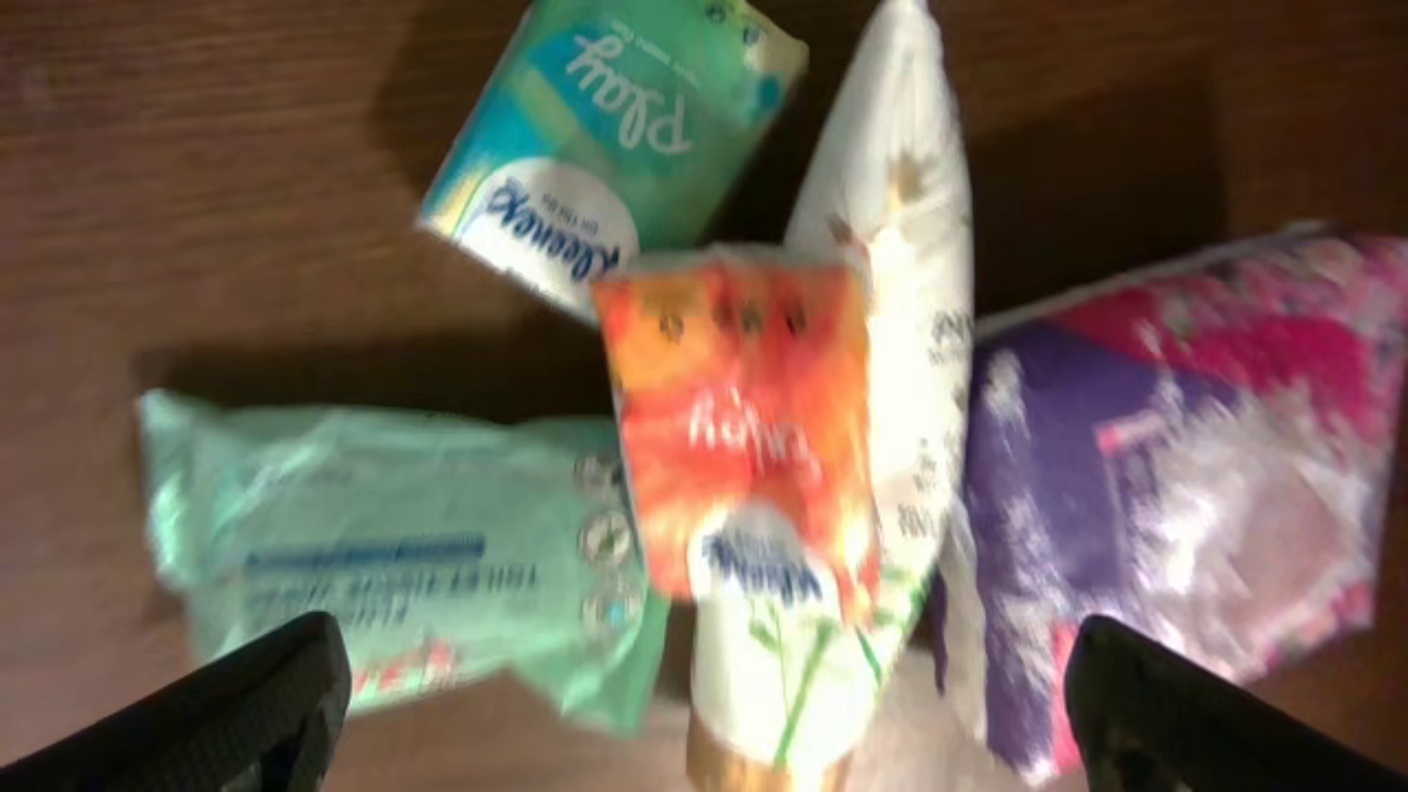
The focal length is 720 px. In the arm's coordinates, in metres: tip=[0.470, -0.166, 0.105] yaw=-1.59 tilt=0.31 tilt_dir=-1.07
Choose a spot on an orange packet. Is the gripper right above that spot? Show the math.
Orange packet: at (735, 328)
Spot straight below the gripper: (612, 459)
Error right in the image ~ 0.020 m
Error up in the image ~ 0.034 m
Image right, in the arm's axes = (cos(yaw), sin(yaw)) = (cos(-1.59), sin(-1.59)) = (-0.019, -1.000)
Image up, in the arm's axes = (-sin(yaw), cos(yaw)) = (1.000, -0.019)
Move = error right * image right + error up * image up = 0.020 * (-0.019, -1.000) + 0.034 * (1.000, -0.019) = (0.034, -0.021) m
New position = tip + move = (0.470, -0.166) + (0.034, -0.021) = (0.504, -0.187) m
Length of the move = sqrt(0.034**2 + (-0.021)**2) = 0.040 m
Lined up (within 0.02 m)? 0.040 >= 0.02, so no
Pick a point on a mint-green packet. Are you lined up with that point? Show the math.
Mint-green packet: at (432, 526)
Spot straight below the gripper: (612, 459)
Error right in the image ~ -0.040 m
Error up in the image ~ -0.012 m
Image right, in the arm's axes = (cos(yaw), sin(yaw)) = (cos(-1.59), sin(-1.59)) = (-0.019, -1.000)
Image up, in the arm's axes = (-sin(yaw), cos(yaw)) = (1.000, -0.019)
Move = error right * image right + error up * image up = -0.040 * (-0.019, -1.000) + (-0.012) * (1.000, -0.019) = (-0.011, 0.040) m
New position = tip + move = (0.470, -0.166) + (-0.011, 0.040) = (0.459, -0.126) m
Length of the move = sqrt((-0.011)**2 + 0.040**2) = 0.041 m
Lined up (within 0.02 m)? 0.041 >= 0.02, so no
